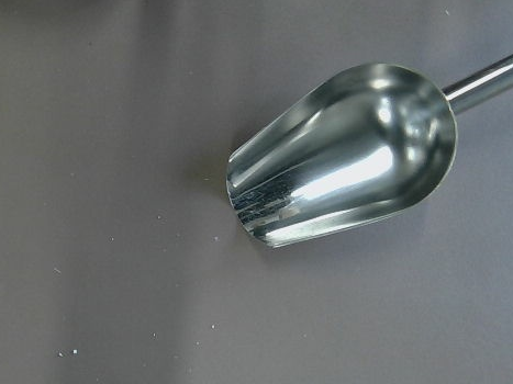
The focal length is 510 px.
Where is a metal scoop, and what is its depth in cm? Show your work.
Position in the image: (344, 153)
Endpoints: (369, 65), (424, 197)
Apparent size = √((424 - 369)² + (197 - 65)²) = 143 px
Real size ≈ 9.0 cm
Depth = focal length × real size / apparent size = 510 × 9.0 / 143 = 32.1 cm
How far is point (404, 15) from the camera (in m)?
0.35
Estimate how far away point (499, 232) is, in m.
0.35
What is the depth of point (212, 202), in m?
0.36
